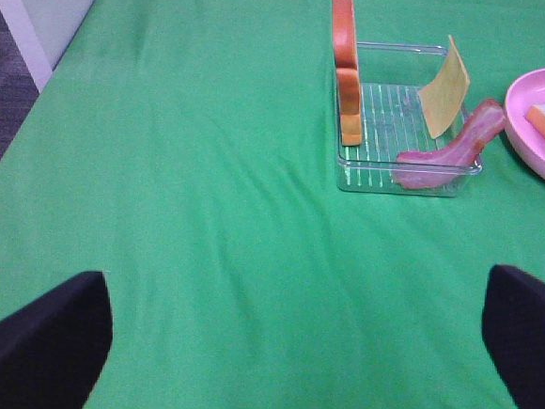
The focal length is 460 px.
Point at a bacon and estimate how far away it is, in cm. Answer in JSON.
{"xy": [485, 123], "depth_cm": 43.0}
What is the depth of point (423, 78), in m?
0.574
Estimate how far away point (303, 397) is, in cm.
33.8
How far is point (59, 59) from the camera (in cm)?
57.6
